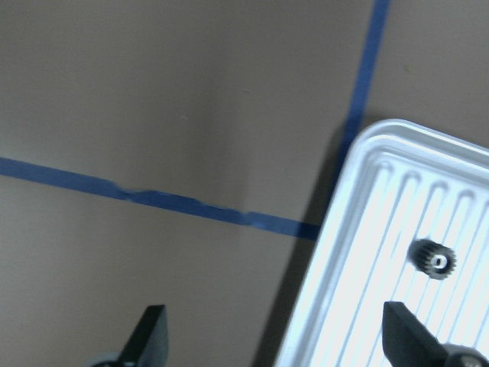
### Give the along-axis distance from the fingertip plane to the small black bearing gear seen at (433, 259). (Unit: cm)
6.3 centimeters

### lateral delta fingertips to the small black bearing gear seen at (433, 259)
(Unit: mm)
105 millimeters right

